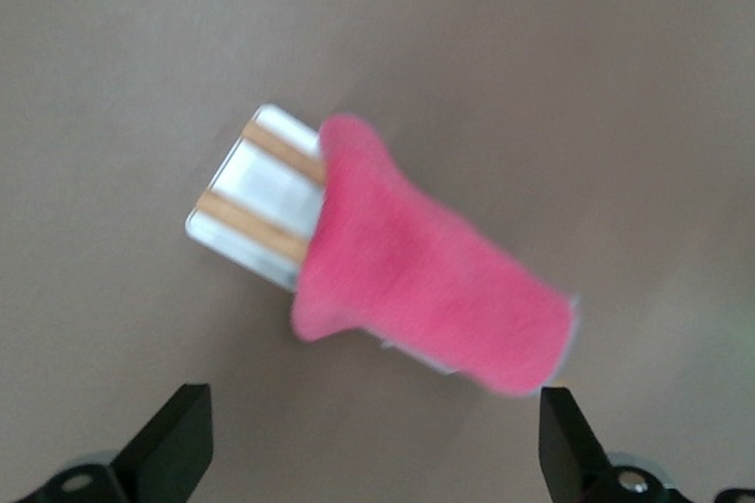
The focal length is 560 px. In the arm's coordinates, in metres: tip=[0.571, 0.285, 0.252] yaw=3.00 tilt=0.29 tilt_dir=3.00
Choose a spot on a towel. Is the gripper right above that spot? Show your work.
Towel: at (424, 280)
Spot straight below the gripper: (319, 282)
Error right in the picture ~ 0.057 m
Error up in the picture ~ -0.003 m
Picture right, in the arm's axes = (cos(yaw), sin(yaw)) = (cos(3.00), sin(3.00)) = (-0.990, 0.141)
Picture up, in the arm's axes = (-sin(yaw), cos(yaw)) = (-0.141, -0.990)
Move = error right * picture right + error up * picture up = 0.057 * (-0.990, 0.141) + (-0.003) * (-0.141, -0.990) = (-0.056, 0.011) m
Target = tip + move = (0.571, 0.285) + (-0.056, 0.011) = (0.515, 0.296) m
Distance to move = sqrt((-0.056)**2 + 0.011**2) = 0.057 m
Lined up (within 0.02 m)? 0.057 >= 0.02, so no
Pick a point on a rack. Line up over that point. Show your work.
Rack: at (259, 200)
Spot straight below the gripper: (319, 282)
Error right in the picture ~ -0.027 m
Error up in the picture ~ 0.034 m
Picture right, in the arm's axes = (cos(yaw), sin(yaw)) = (cos(3.00), sin(3.00)) = (-0.990, 0.141)
Picture up, in the arm's axes = (-sin(yaw), cos(yaw)) = (-0.141, -0.990)
Move = error right * picture right + error up * picture up = -0.027 * (-0.990, 0.141) + 0.034 * (-0.141, -0.990) = (0.022, -0.037) m
Target = tip + move = (0.571, 0.285) + (0.022, -0.037) = (0.593, 0.248) m
Distance to move = sqrt(0.022**2 + (-0.037)**2) = 0.043 m
Lined up to begin with (within 0.02 m)? 0.043 >= 0.02, so no
